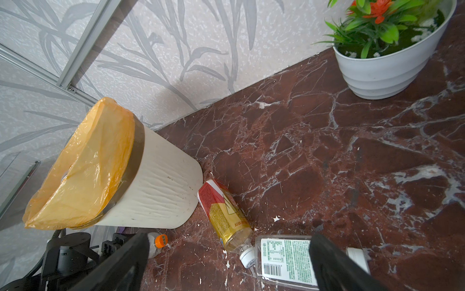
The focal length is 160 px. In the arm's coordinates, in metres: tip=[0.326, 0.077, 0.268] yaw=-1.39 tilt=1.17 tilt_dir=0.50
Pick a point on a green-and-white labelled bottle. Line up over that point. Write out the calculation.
Green-and-white labelled bottle: at (284, 259)
Going straight down, the gripper lands at: (317, 255)
Offset right in the image ~ -0.043 m
Offset up in the image ~ -0.004 m
Image right, in the arm's axes = (cos(yaw), sin(yaw)) = (cos(-1.39), sin(-1.39)) = (0.180, -0.984)
Image up, in the arm's axes = (-sin(yaw), cos(yaw)) = (0.984, 0.180)
Move = offset right * image right + offset up * image up = -0.043 * (0.180, -0.984) + (-0.004) * (0.984, 0.180) = (-0.012, 0.042) m
Goal = tip + move = (0.326, 0.077) + (-0.012, 0.042) = (0.314, 0.119) m
Distance to move = sqrt((-0.012)**2 + 0.042**2) = 0.044 m
Already lined up (within 0.02 m)? 0.044 >= 0.02, so no
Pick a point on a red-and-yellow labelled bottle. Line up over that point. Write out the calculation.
Red-and-yellow labelled bottle: at (224, 214)
Going straight down, the gripper lands at: (317, 255)
Offset right in the image ~ -0.144 m
Offset up in the image ~ 0.071 m
Image right, in the arm's axes = (cos(yaw), sin(yaw)) = (cos(-1.39), sin(-1.39)) = (0.180, -0.984)
Image up, in the arm's axes = (-sin(yaw), cos(yaw)) = (0.984, 0.180)
Move = offset right * image right + offset up * image up = -0.144 * (0.180, -0.984) + 0.071 * (0.984, 0.180) = (0.044, 0.154) m
Goal = tip + move = (0.326, 0.077) + (0.044, 0.154) = (0.370, 0.231) m
Distance to move = sqrt(0.044**2 + 0.154**2) = 0.160 m
Already lined up (within 0.02 m)? 0.160 >= 0.02, so no
